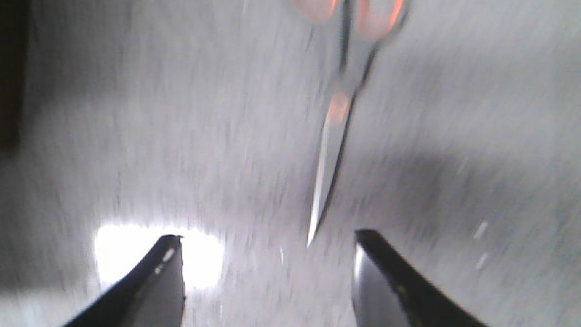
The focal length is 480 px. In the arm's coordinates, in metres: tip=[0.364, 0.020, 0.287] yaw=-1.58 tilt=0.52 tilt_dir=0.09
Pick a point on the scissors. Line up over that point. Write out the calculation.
Scissors: at (365, 27)
Where the gripper would land: (287, 233)
Error right in the picture ≈ 0.053 m
Error up in the picture ≈ 0.123 m
Picture right, in the arm's axes = (cos(yaw), sin(yaw)) = (cos(-1.58), sin(-1.58)) = (-0.009, -1.000)
Picture up, in the arm's axes = (-sin(yaw), cos(yaw)) = (1.000, -0.009)
Move = error right × picture right + error up × picture up = 0.053 × (-0.009, -1.000) + 0.123 × (1.000, -0.009) = (0.123, -0.054) m
New position = tip + move = (0.364, 0.020) + (0.123, -0.054) = (0.487, -0.034) m
Distance to move = √(0.123² + (-0.054)²) = 0.134 m
Lined up already (within 0.02 m)? 0.134 ≥ 0.02, so no
